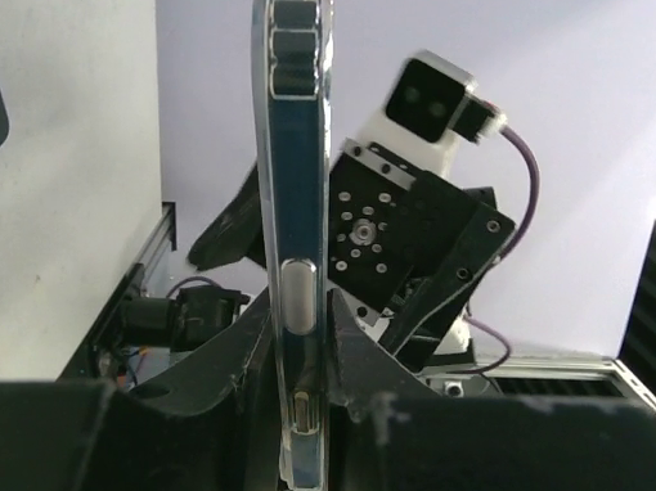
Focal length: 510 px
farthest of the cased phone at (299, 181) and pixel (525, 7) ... Pixel (525, 7)
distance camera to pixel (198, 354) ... 9.3 cm
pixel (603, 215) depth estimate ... 94.6 cm
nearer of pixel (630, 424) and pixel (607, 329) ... Pixel (630, 424)
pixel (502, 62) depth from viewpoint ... 81.1 cm
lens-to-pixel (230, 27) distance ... 76.0 cm
